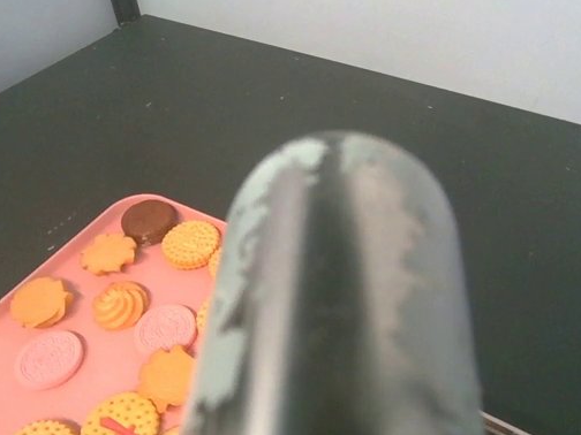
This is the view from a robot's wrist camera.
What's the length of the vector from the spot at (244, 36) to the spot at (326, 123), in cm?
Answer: 26.7
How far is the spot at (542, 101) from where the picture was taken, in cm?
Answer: 54.8
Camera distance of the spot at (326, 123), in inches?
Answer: 21.5
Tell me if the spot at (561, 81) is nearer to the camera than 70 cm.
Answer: Yes
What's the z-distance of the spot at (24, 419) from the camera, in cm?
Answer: 32.6
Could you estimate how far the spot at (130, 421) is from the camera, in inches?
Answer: 12.3
